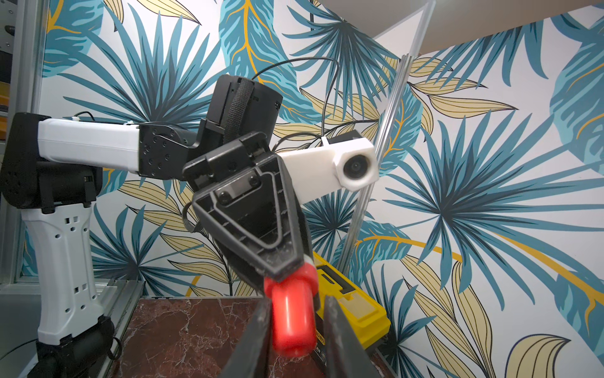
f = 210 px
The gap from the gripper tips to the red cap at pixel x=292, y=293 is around 1.0 centimetres.
